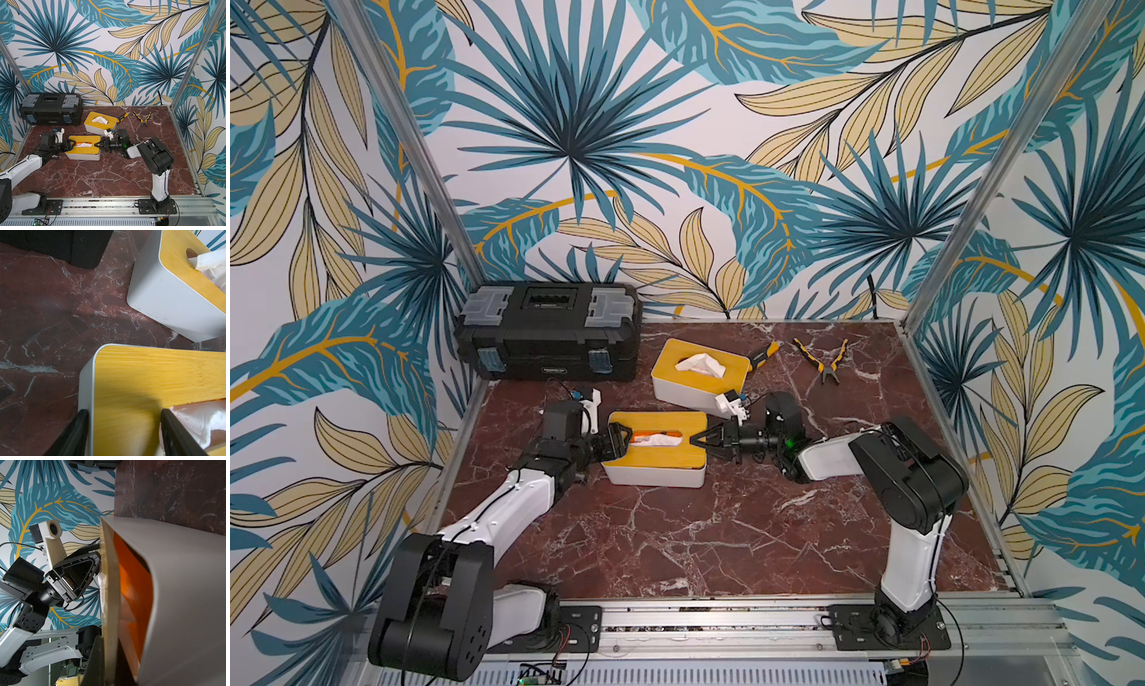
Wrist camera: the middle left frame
**Question:** how much further forward from the jaw tips to the grained bamboo lid at (169,370)
**Answer:** 2.5 centimeters

**Question:** Give the horizontal offset in the image from the fingertips to the grained bamboo lid at (169,370).
**Answer:** 3.8 centimeters to the right

**Question:** In gripper-forward terms, how far away is the tissue paper at (213,423) from the tips?
**Answer:** 0.7 centimeters

**Question:** Exercise: find the lateral displacement from the fingertips to the tissue paper at (213,423).
**Answer:** 7.9 centimeters to the right

**Question:** In the gripper's own coordinates, how far up or down is the tissue paper at (213,423) from its approach axis?
**Answer:** 2.2 centimeters down

**Question:** Vertically, in the gripper's view, how far is the grained bamboo lid at (169,370) from the jaws' center line?
**Answer:** 1.8 centimeters up

